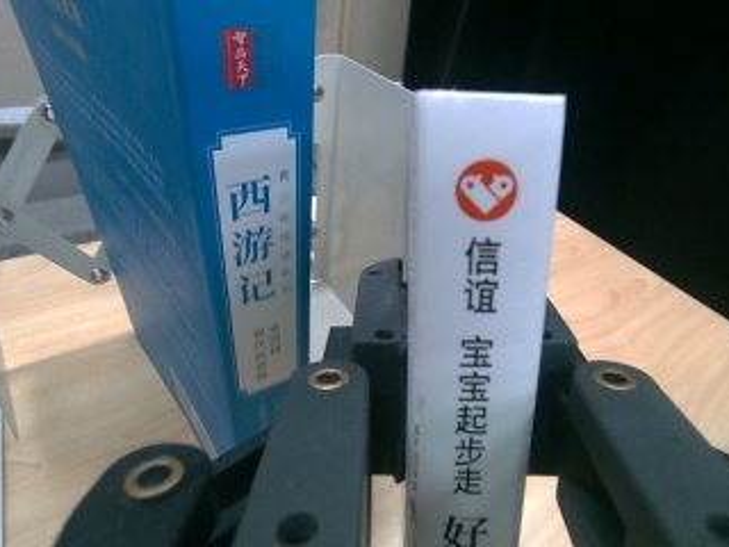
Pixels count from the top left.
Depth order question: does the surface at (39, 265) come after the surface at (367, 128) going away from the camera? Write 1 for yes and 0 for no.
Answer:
1
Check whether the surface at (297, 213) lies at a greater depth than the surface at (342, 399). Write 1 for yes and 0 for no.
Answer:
1
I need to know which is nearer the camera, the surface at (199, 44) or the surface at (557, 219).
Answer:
The surface at (199, 44) is nearer.
